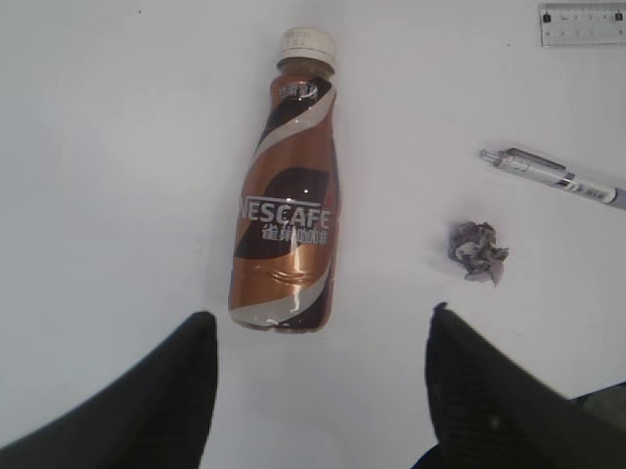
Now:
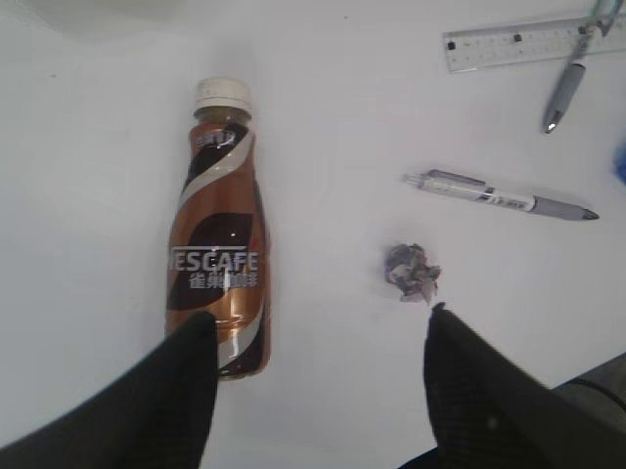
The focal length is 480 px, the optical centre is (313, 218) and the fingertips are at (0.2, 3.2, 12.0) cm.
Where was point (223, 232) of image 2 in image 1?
[296, 187]
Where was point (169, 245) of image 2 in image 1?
[243, 195]
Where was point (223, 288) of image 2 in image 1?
[292, 243]
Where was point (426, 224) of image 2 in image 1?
[499, 204]
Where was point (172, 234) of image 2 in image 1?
[246, 184]
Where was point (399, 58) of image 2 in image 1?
[491, 26]
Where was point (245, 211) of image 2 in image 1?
[321, 168]
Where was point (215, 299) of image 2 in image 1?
[285, 253]
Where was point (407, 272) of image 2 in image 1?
[475, 251]
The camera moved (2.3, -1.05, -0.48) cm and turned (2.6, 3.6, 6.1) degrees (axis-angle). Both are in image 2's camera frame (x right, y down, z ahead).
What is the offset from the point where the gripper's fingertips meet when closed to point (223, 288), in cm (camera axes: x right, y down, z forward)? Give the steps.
Match in image 1: (292, 243)
Lens distortion: small
With the camera's turn undone = (292, 243) rotated by (-2.6, -3.6, -6.1) degrees = (266, 269)
Shift in x = 266 - 223 = 43 px
Pixels from centre = 266 - 313 = -47 px
Depth = (focal length × move right - pixels from centre × move ahead) / shift = (480 × 2.3 - (-47) × (-0.48)) / 43 = (1104 - 22.56) / 43 = 1081.44 / 43 = 25.1 cm
Right of the camera = (x - centre x) × depth / focal length = (223 - 313) × 25.1 / 480 = -4.7 cm
Down from the camera = (y - centre y) × depth / focal length = (288 - 218) × 25.1 / 480 = 3.7 cm
From the fingertips = (right, down, depth) - fingertips = (-4.7, 3.7, 25.1) - (0.2, 3.2, 12.0) = (-4.9, 0.5, 13.1) cm
Between the fingers? no
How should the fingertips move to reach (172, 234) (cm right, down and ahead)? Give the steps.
Match in image 1: (246, 184)
Lens distortion: small
With the camera's turn undone = (246, 184) rotated by (-2.6, -3.6, -6.1) degrees = (213, 215)
Shift in x = 213 - 172 = 41 px
Pixels from centre = 213 - 313 = -100 px
Depth = (focal length × move right - pixels from centre × move ahead) / shift = (480 × 2.3 - (-100) × (-0.48)) / 41 = (1104 - 48) / 41 = 1056 / 41 = 25.8 cm
Right of the camera = (x - centre x) × depth / focal length = (172 - 313) × 25.8 / 480 = -7.6 cm
Down from the camera = (y - centre y) × depth / focal length = (234 - 218) × 25.8 / 480 = 0.9 cm
From the fingertips = (right, down, depth) - fingertips = (-7.6, 0.9, 25.8) - (0.2, 3.2, 12.0) = (-7.8, -2.3, 13.8) cm
Between the fingers? no
